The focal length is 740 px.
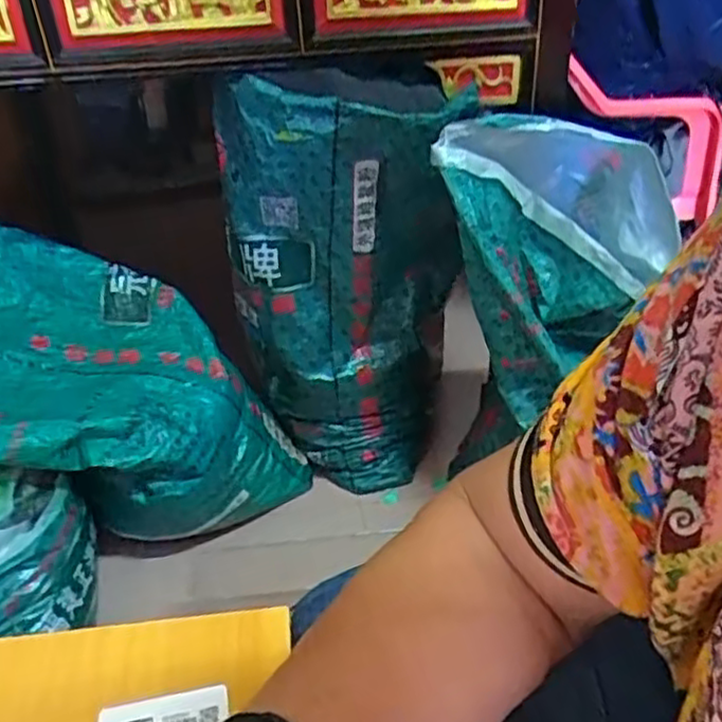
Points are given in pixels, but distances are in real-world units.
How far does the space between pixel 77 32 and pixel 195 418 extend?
461mm

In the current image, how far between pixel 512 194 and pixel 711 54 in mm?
463

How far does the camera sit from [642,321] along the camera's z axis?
27.8 cm

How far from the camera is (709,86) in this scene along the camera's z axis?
1.124m

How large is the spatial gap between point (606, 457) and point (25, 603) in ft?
2.570

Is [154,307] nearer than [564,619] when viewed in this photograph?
No

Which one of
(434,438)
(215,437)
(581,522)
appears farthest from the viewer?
(434,438)

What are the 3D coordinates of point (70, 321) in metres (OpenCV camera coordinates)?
(-0.410, -0.056, 1.044)

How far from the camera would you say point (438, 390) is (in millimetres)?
1245

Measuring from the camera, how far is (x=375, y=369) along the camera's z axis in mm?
1115

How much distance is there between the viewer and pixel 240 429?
103.1 cm

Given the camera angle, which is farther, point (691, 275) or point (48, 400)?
point (48, 400)

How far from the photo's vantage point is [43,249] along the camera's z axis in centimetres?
106.4

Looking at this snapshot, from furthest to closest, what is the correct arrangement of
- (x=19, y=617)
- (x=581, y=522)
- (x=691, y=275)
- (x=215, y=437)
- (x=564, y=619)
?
1. (x=215, y=437)
2. (x=19, y=617)
3. (x=564, y=619)
4. (x=581, y=522)
5. (x=691, y=275)

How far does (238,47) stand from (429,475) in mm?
682

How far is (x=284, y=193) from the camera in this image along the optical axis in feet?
2.976

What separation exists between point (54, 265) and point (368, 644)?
3.002 feet

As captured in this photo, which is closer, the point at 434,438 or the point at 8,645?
the point at 8,645

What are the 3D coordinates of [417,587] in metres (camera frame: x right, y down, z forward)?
(0.025, 0.098, 0.322)

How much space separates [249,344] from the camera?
1138mm

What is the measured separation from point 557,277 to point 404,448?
0.376m

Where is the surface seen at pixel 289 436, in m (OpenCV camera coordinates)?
(-0.113, 0.120, 1.168)

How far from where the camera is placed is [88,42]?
0.783m
